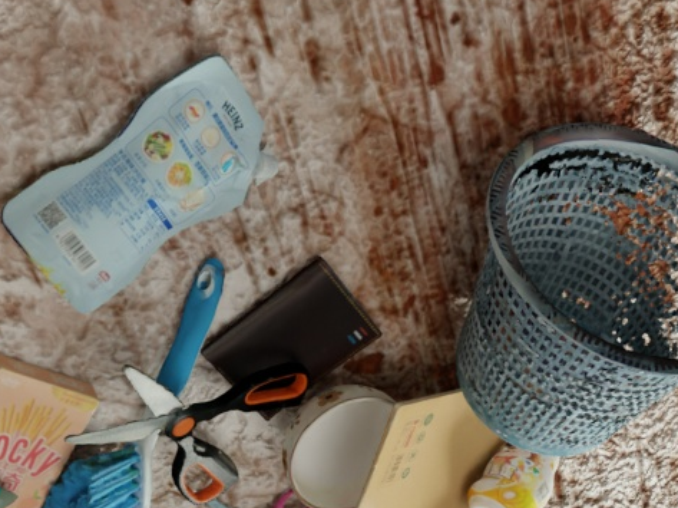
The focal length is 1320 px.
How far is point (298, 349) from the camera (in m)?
1.04
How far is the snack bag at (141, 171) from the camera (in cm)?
92.4
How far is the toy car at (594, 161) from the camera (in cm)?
105.2
